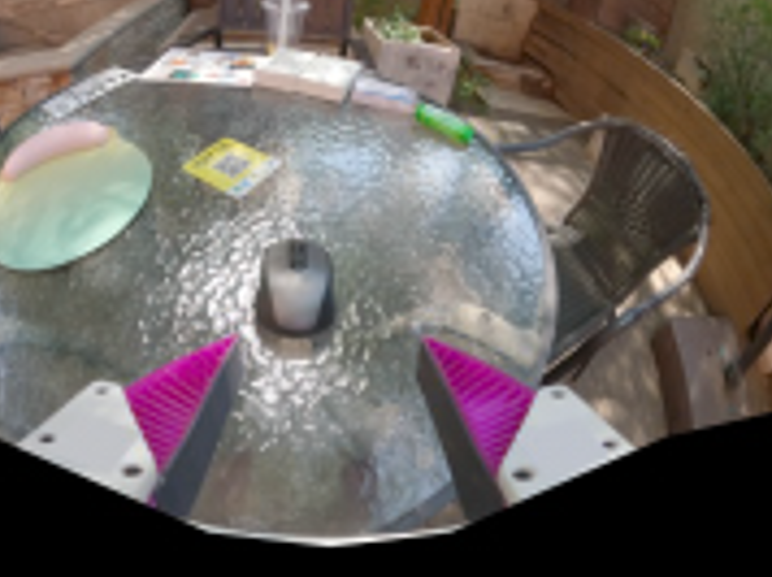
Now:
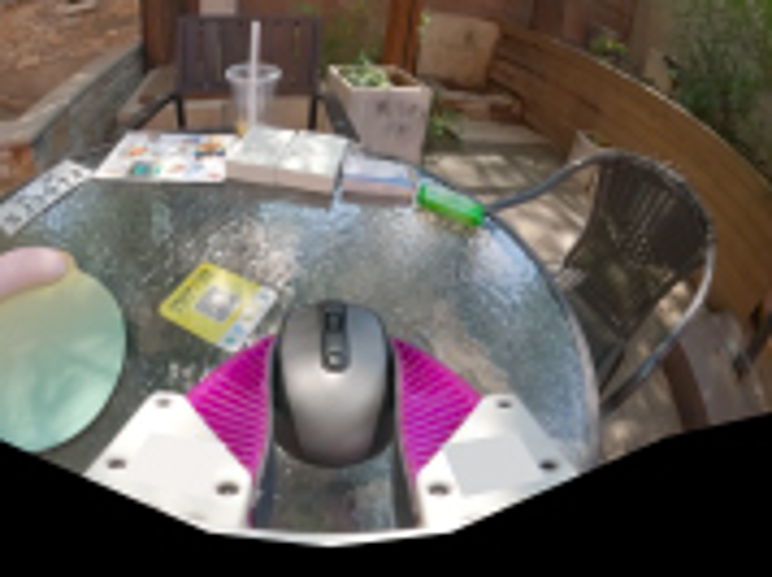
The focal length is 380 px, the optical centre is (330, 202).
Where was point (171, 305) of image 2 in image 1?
[193, 165]
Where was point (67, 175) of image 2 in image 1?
[114, 77]
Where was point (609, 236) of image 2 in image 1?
[609, 200]
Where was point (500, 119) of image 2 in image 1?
[530, 92]
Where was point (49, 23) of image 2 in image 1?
out of view
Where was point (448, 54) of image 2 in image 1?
[486, 23]
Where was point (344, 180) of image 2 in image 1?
[355, 93]
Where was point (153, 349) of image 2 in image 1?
[174, 192]
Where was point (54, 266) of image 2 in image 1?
[99, 135]
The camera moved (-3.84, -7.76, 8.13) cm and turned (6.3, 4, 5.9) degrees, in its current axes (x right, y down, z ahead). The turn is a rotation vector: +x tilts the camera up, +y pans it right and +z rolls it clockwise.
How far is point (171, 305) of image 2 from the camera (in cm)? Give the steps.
Same point in image 1: (193, 165)
Lens distortion: too large to triangulate
Depth by eye: about 32.7 cm
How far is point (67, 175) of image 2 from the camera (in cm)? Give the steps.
Same point in image 1: (114, 77)
Lens distortion: too large to triangulate
Depth by eye: about 48.6 cm
